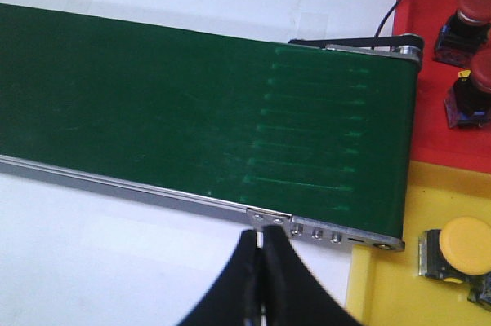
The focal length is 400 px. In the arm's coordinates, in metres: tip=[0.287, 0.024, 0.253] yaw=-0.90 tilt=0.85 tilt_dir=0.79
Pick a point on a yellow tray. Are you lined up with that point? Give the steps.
Yellow tray: at (398, 303)
Where the gripper would land, going straight down: (306, 322)
Gap right in the picture ≈ 0.073 m
Gap up in the picture ≈ 0.011 m
Picture right, in the arm's axes = (cos(yaw), sin(yaw)) = (cos(-0.90), sin(-0.90)) = (0.622, -0.783)
Picture up, in the arm's axes = (-sin(yaw), cos(yaw)) = (0.783, 0.622)
Move = gap right × picture right + gap up × picture up = 0.073 × (0.622, -0.783) + 0.011 × (0.783, 0.622) = (0.054, -0.050) m
New position = tip + move = (0.287, 0.024) + (0.054, -0.050) = (0.341, -0.026) m
Length of the move = √(0.054² + (-0.050)²) = 0.074 m
Lined up (within 0.02 m)? 0.074 ≥ 0.02, so no
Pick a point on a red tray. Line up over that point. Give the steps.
Red tray: at (485, 150)
Where the gripper would land, going straight down: (306, 322)
Gap right in the picture ≈ 0.171 m
Gap up in the picture ≈ 0.137 m
Picture right, in the arm's axes = (cos(yaw), sin(yaw)) = (cos(-0.90), sin(-0.90)) = (0.622, -0.783)
Picture up, in the arm's axes = (-sin(yaw), cos(yaw)) = (0.783, 0.622)
Move = gap right × picture right + gap up × picture up = 0.171 × (0.622, -0.783) + 0.137 × (0.783, 0.622) = (0.214, -0.049) m
New position = tip + move = (0.287, 0.024) + (0.214, -0.049) = (0.501, -0.025) m
Length of the move = √(0.214² + (-0.049)²) = 0.220 m
Lined up to begin with (within 0.02 m)? 0.220 ≥ 0.02, so no
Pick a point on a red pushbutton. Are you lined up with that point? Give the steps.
Red pushbutton: at (479, 2)
Where the gripper would land, going straight down: (306, 322)
Gap right in the picture ≈ 0.164 m
Gap up in the picture ≈ 0.231 m
Picture right, in the arm's axes = (cos(yaw), sin(yaw)) = (cos(-0.90), sin(-0.90)) = (0.622, -0.783)
Picture up, in the arm's axes = (-sin(yaw), cos(yaw)) = (0.783, 0.622)
Move = gap right × picture right + gap up × picture up = 0.164 × (0.622, -0.783) + 0.231 × (0.783, 0.622) = (0.283, 0.015) m
New position = tip + move = (0.287, 0.024) + (0.283, 0.015) = (0.570, 0.039) m
Length of the move = √(0.283² + 0.015²) = 0.283 m
Lined up (within 0.02 m)? 0.283 ≥ 0.02, so no
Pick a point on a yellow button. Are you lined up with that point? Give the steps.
Yellow button: at (470, 246)
Where the gripper would land, going straight down: (306, 322)
Gap right in the picture ≈ 0.111 m
Gap up in the picture ≈ 0.036 m
Picture right, in the arm's axes = (cos(yaw), sin(yaw)) = (cos(-0.90), sin(-0.90)) = (0.622, -0.783)
Picture up, in the arm's axes = (-sin(yaw), cos(yaw)) = (0.783, 0.622)
Move = gap right × picture right + gap up × picture up = 0.111 × (0.622, -0.783) + 0.036 × (0.783, 0.622) = (0.097, -0.065) m
New position = tip + move = (0.287, 0.024) + (0.097, -0.065) = (0.384, -0.041) m
Length of the move = √(0.097² + (-0.065)²) = 0.117 m
Lined up (within 0.02 m)? 0.117 ≥ 0.02, so no
